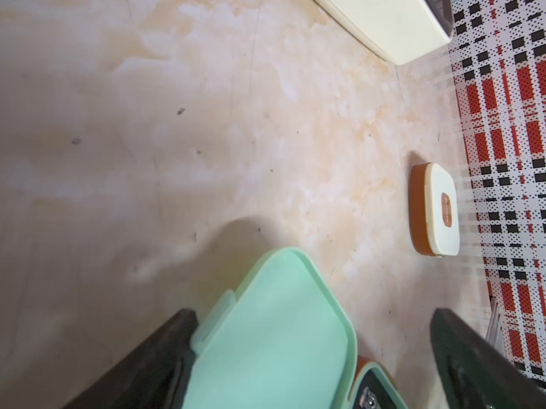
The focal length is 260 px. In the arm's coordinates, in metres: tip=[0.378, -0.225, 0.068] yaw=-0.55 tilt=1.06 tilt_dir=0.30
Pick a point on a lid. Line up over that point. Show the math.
Lid: pixel (306, 341)
Where the gripper would land: (234, 304)
Offset right in the image: about 0.047 m
Offset up in the image: about -0.025 m
Image right, in the arm's axes = (cos(yaw), sin(yaw)) = (cos(-0.55), sin(-0.55)) = (0.853, -0.523)
Image up, in the arm's axes = (-sin(yaw), cos(yaw)) = (0.523, 0.853)
Move = offset right * image right + offset up * image up = 0.047 * (0.853, -0.523) + (-0.025) * (0.523, 0.853) = (0.027, -0.046) m
Target = tip + move = (0.378, -0.225) + (0.027, -0.046) = (0.405, -0.271) m
Length of the move = sqrt(0.027^2 + (-0.046)^2) = 0.053 m
Lined up to begin with (within 0.02 m)? 0.053 >= 0.02, so no
